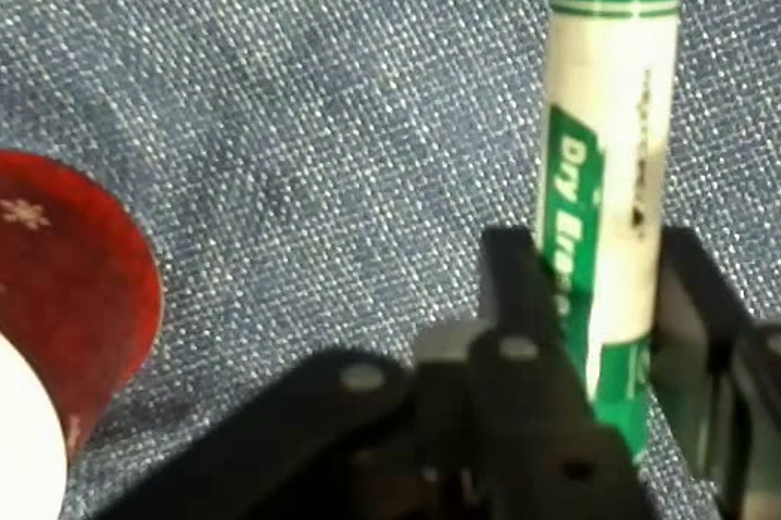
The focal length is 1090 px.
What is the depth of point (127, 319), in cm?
30.9
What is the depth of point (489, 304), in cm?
14.6
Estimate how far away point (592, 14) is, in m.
0.147
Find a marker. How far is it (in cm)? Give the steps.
Pixel: (626, 119)
Opposite edges: (549, 36), (675, 47)
Apparent span = √((675 − 549)² + (47 − 36)²) = 126 px
True span ≈ 1.7 cm
Depth = focal length × true span ÷ apparent span = 1090 × 1.7 ÷ 126 = 14.7 cm
